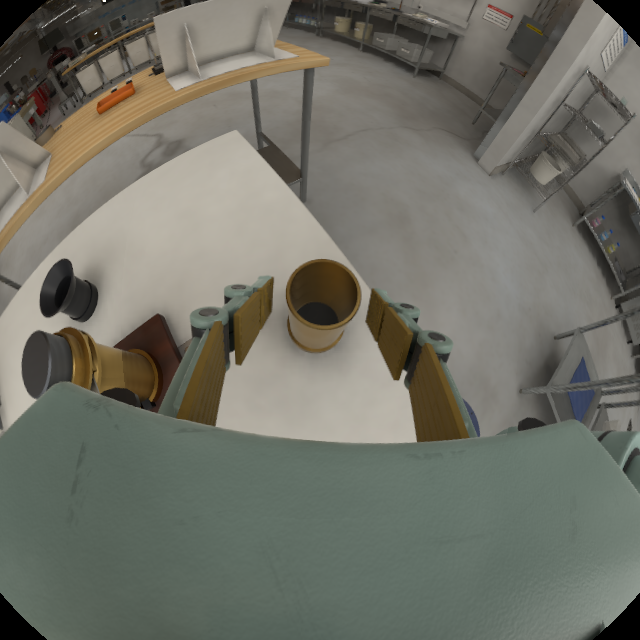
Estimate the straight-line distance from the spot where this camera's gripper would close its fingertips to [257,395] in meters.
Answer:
0.14

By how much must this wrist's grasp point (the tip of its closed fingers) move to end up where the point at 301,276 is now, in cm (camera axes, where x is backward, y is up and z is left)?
(-0.4, 2.6, 1.6)

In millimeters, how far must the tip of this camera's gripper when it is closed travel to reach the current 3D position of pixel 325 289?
52

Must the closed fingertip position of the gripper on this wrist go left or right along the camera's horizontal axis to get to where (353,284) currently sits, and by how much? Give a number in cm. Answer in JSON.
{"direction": "right", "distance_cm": 2.5}

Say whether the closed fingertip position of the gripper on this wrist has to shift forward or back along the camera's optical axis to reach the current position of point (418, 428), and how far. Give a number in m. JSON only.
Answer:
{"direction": "back", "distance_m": 0.099}

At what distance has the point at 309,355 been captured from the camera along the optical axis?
283mm

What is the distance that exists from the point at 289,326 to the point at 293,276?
0.10m

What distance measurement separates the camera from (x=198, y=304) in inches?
11.34

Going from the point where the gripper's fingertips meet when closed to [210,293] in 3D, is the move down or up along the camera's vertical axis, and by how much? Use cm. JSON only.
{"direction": "up", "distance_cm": 2.4}

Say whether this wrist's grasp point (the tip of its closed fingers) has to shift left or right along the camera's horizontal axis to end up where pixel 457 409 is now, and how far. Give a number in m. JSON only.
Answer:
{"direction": "right", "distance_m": 0.046}

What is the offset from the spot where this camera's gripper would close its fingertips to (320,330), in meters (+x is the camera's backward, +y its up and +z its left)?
(0.018, -0.017, 0.001)

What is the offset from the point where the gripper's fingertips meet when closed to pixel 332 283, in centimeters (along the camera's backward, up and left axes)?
(-2.9, 2.4, -1.0)

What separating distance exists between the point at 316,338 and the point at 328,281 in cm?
5.4

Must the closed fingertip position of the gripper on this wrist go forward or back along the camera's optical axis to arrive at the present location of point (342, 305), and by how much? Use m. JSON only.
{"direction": "forward", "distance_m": 0.048}

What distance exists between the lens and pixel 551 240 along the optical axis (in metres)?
1.52

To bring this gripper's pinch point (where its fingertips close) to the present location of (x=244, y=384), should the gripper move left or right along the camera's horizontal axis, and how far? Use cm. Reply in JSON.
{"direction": "left", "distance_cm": 8.6}

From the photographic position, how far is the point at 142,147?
1.44 meters

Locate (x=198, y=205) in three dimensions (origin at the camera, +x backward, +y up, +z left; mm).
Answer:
(-325, 173, 183)

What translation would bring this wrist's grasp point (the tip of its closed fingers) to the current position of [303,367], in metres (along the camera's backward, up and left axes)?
(-0.080, -0.062, 0.019)

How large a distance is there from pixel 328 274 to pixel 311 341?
0.06 meters
